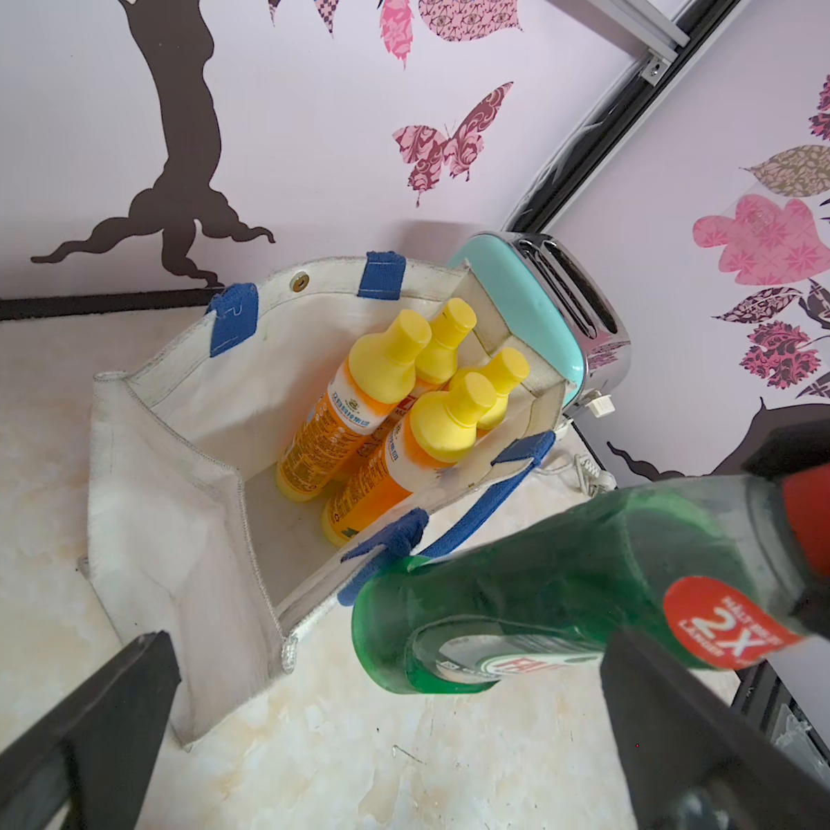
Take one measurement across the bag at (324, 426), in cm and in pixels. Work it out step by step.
Physical size ~ 37.4 cm
Opposite edges: (97, 594), (493, 303)
Size in pixels = sqrt((493 - 97)**2 + (594 - 303)**2) = 491 px
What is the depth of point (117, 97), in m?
0.386
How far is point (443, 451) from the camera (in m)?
0.338
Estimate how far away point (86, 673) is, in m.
0.328
